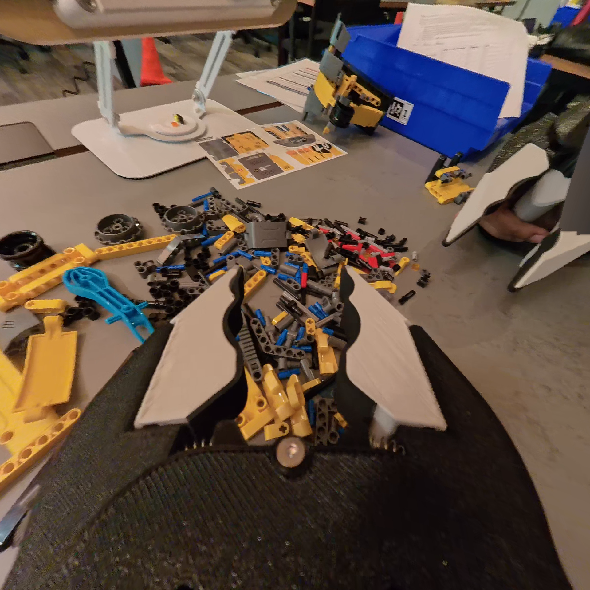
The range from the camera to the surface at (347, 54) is 0.421 meters.
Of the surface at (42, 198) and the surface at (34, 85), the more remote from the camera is the surface at (34, 85).
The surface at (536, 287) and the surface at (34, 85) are 3.367 meters apart.
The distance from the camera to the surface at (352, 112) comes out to 0.345 meters.
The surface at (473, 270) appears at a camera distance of 0.262 meters.
